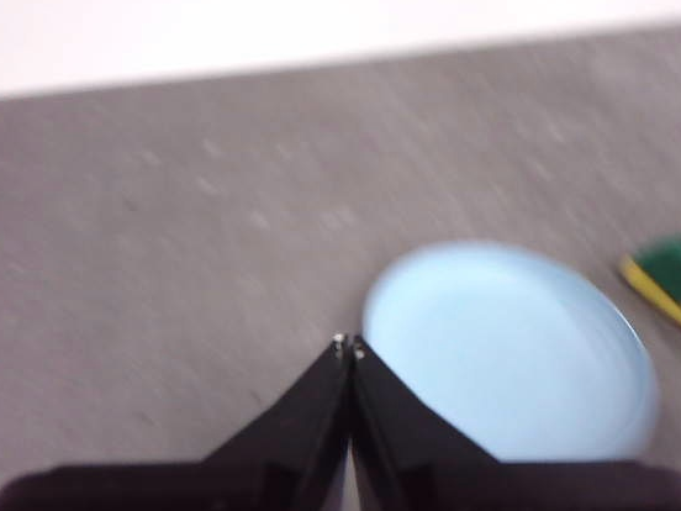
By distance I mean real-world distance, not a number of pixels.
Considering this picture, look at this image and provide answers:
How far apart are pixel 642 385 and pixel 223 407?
0.295m

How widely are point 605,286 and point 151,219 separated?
0.419 m

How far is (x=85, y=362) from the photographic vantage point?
1.355 feet

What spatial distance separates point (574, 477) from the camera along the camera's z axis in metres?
0.055

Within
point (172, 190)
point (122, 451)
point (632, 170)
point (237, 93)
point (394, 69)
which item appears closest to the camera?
point (122, 451)

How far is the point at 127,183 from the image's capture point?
0.582m

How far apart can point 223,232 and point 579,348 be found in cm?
32.2

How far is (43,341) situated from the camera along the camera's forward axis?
0.426 meters

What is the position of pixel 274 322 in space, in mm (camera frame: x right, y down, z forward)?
(-52, 53, 446)

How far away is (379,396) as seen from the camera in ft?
0.324

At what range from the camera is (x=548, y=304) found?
0.460 m

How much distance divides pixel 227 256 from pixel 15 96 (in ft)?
1.394

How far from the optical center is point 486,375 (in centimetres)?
40.9

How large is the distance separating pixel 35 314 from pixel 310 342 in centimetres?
21.7

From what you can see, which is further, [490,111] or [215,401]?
[490,111]

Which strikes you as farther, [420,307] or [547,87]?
[547,87]

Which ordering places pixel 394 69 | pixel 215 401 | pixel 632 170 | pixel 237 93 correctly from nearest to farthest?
pixel 215 401 → pixel 632 170 → pixel 237 93 → pixel 394 69

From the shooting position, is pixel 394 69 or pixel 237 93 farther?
pixel 394 69

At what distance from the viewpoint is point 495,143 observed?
66.0 cm

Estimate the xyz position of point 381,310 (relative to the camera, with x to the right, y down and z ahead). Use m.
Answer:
(0.032, 0.043, 0.435)

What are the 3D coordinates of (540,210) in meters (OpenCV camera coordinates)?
(0.203, -0.046, 0.565)

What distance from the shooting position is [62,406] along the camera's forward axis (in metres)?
0.385

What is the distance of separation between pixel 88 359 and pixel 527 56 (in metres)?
0.741
